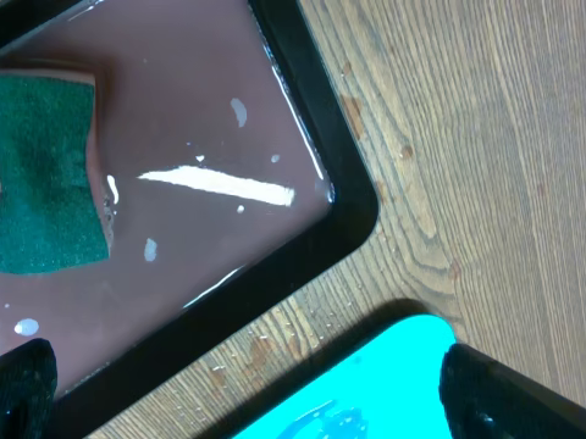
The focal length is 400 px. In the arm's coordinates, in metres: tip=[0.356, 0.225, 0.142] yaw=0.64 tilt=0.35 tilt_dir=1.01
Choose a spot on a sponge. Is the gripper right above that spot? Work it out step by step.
Sponge: at (31, 110)
Where the gripper would land: (164, 201)
Gap right in the image ≈ -0.056 m
Gap up in the image ≈ 0.052 m
Image right, in the arm's axes = (cos(yaw), sin(yaw)) = (cos(0.64), sin(0.64)) = (0.802, 0.597)
Image up, in the arm's axes = (-sin(yaw), cos(yaw)) = (-0.597, 0.802)
Move = gap right · image right + gap up · image up = -0.056 · (0.802, 0.597) + 0.052 · (-0.597, 0.802) = (-0.076, 0.008) m
Target = tip + move = (0.356, 0.225) + (-0.076, 0.008) = (0.280, 0.233) m
Distance to move = √((-0.076)² + 0.008²) = 0.076 m
Lined up (within 0.02 m)? 0.076 ≥ 0.02, so no
